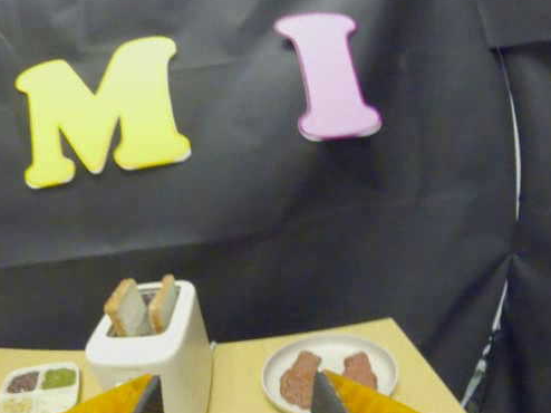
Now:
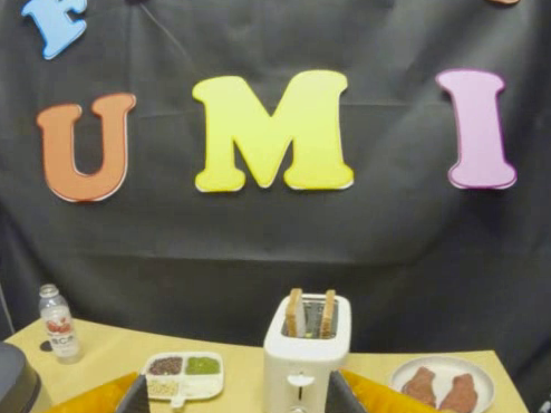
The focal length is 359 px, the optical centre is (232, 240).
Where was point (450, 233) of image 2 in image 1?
[312, 194]
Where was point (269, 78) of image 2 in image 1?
[91, 56]
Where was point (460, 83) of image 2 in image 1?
[301, 28]
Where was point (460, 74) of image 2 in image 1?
[301, 19]
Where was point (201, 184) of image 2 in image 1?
[31, 180]
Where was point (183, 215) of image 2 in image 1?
[22, 218]
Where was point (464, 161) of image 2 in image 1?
[315, 110]
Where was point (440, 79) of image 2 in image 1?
[278, 27]
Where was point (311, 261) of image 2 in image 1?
[159, 247]
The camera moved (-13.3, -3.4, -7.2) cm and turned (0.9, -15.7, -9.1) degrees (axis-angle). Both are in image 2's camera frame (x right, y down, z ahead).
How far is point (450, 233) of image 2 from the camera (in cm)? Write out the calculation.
Same point in image 1: (312, 194)
Lens distortion: too large to triangulate
Estimated depth ≈ 68.2 cm
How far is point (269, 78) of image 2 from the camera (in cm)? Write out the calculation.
Same point in image 1: (91, 56)
Lens distortion: too large to triangulate
Estimated depth ≈ 74.5 cm
